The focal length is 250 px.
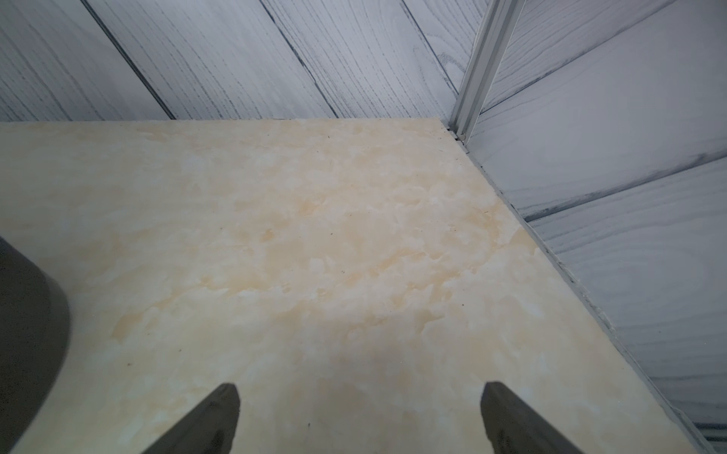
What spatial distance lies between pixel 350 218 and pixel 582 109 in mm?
278

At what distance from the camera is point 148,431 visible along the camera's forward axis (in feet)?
0.450

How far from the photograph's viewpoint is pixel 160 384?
0.151 m

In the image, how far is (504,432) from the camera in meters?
0.079

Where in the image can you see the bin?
(27, 334)

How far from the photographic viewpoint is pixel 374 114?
39.7 cm

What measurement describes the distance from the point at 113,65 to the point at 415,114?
0.397 metres

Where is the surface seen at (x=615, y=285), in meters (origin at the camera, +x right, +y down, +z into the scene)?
(0.257, 0.046, 0.255)

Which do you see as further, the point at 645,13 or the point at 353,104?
the point at 353,104

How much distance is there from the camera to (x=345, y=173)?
293mm

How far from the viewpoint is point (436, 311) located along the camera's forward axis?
0.656 ft

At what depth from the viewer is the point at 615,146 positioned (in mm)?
254

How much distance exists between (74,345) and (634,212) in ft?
1.501

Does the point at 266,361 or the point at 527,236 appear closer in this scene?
the point at 266,361

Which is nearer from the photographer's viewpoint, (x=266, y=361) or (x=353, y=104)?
(x=266, y=361)

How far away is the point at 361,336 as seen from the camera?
0.595 feet

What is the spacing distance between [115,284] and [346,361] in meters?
0.178

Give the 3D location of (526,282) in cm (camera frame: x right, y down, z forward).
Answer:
(14.9, 3.8, 22.7)
